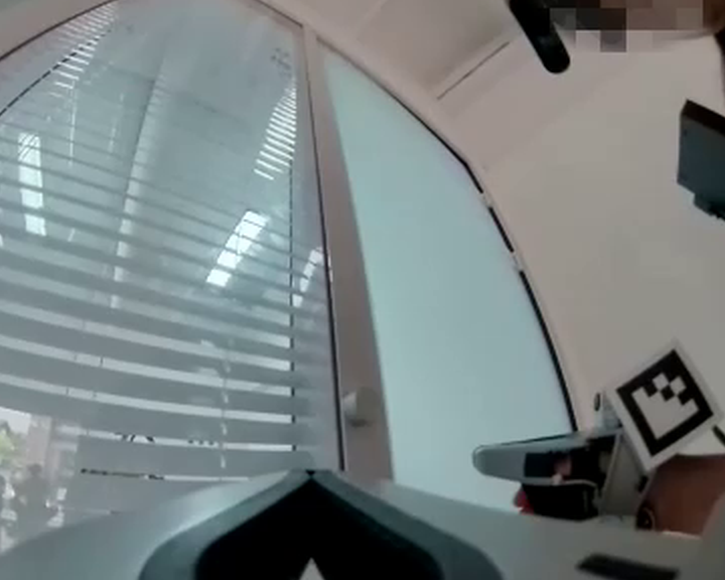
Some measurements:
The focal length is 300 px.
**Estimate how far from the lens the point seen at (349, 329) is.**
~27.8 centimetres

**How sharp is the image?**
Somewhat soft and slightly blurry

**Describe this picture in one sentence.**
A tilted wide-angle view shows a large window with white horizontal blinds beside a frosted pale panel and a plain wall, with a gripper at the bottom and a black-and-white square marker on a device at the right.

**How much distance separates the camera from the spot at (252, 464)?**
~17.2 centimetres

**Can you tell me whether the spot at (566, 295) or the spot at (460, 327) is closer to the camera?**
The spot at (460, 327)

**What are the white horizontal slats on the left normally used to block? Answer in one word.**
Light

